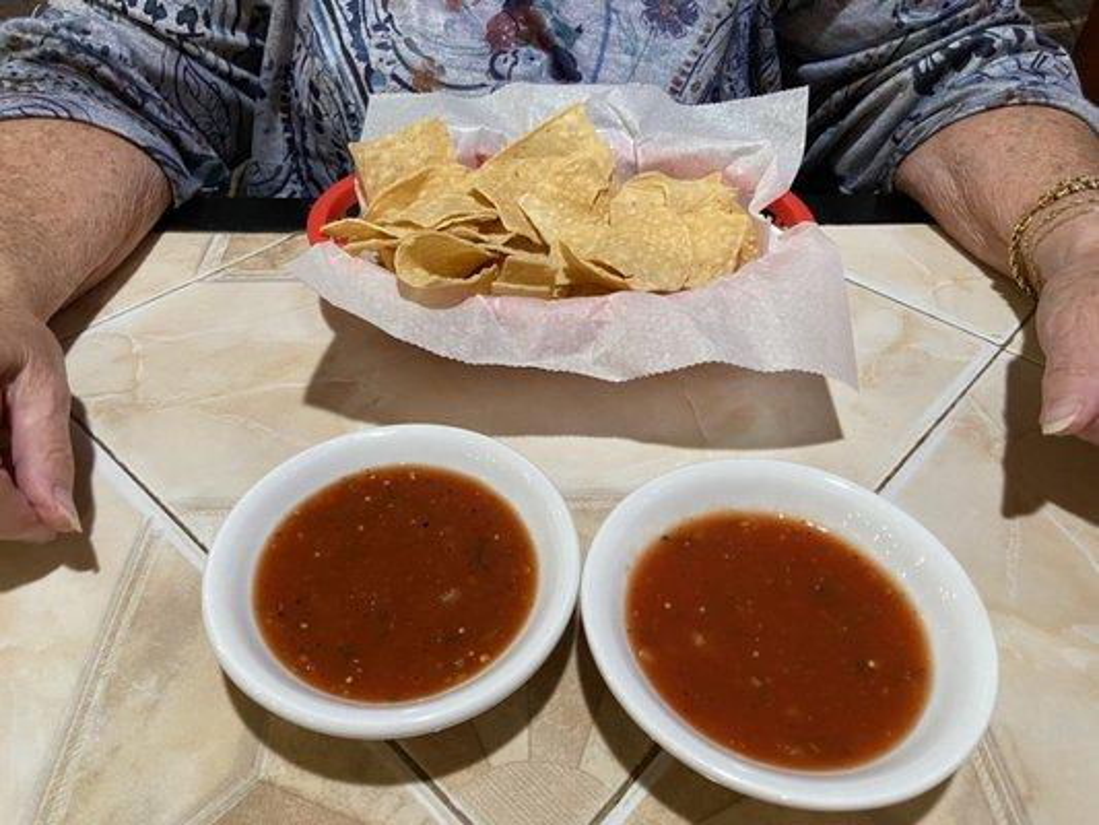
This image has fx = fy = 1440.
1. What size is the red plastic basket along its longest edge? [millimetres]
229 mm
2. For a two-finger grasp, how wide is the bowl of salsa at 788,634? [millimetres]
143 mm
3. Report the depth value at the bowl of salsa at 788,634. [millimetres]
478 mm
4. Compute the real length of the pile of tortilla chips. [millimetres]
183 mm
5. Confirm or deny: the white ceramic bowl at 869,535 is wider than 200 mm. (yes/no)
no
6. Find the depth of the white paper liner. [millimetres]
580 mm
